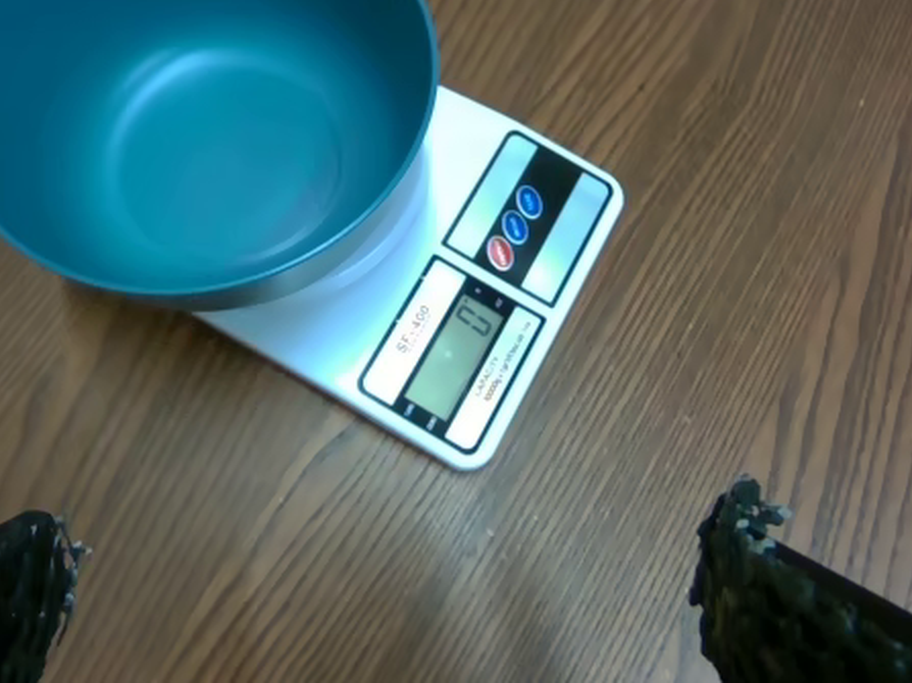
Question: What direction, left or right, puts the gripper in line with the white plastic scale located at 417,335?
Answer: right

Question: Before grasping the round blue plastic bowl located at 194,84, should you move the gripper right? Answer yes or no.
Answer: no

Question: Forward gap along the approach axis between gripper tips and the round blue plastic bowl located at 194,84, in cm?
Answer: 23.6

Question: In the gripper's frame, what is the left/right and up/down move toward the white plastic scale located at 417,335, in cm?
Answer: 1.2 right / 5.6 down

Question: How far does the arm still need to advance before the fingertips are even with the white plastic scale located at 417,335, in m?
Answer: 0.175

